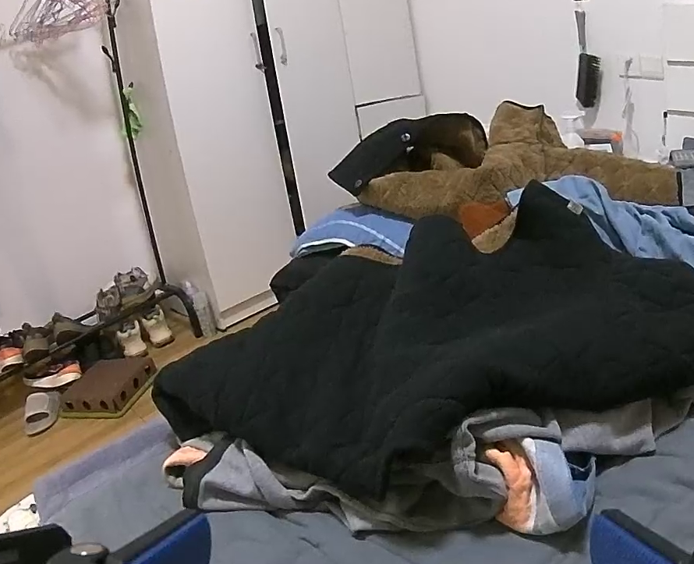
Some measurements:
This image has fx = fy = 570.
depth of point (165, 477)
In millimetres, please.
Roughly 507 mm
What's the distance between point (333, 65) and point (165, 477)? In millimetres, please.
Roughly 1903 mm
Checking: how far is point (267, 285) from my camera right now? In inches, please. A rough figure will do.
Roughly 84 in
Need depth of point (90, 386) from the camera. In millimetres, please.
Roughly 1677 mm
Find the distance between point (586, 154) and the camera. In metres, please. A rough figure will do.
Roughly 1.05 m
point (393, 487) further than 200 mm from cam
Yes
